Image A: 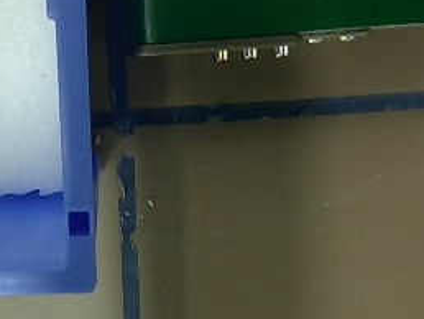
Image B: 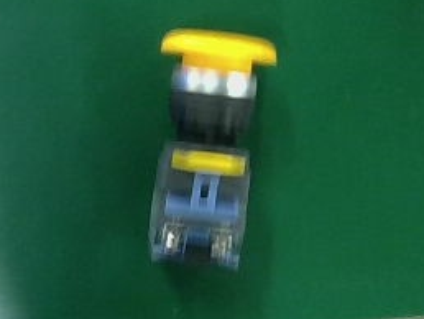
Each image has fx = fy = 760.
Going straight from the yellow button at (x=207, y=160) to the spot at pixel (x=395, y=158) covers 3.1 inches.
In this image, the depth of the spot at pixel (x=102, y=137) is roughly 11.7 inches.
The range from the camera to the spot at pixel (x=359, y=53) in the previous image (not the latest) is 17.4 inches.
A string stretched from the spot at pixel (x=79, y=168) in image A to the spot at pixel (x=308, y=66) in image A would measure 7.3 inches.
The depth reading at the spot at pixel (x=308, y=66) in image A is 17.3 inches.
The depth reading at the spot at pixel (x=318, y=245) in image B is 12.3 inches.
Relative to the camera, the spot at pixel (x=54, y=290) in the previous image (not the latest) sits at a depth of 12.0 inches.
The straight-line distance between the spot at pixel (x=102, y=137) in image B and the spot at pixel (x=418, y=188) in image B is 5.0 inches.
